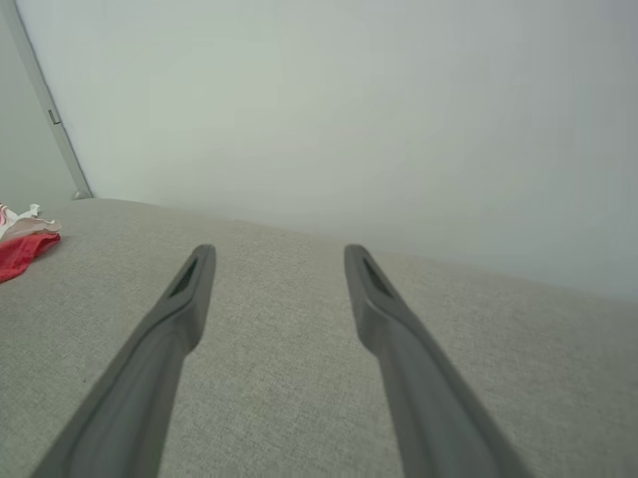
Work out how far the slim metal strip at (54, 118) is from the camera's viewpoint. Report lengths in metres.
0.717 m

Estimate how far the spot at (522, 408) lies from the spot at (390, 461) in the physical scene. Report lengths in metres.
0.092 m

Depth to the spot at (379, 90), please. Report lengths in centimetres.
44.9 cm

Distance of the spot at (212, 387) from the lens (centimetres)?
21.5 cm

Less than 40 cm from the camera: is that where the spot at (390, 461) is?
yes

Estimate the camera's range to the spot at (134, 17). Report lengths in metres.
0.524 m

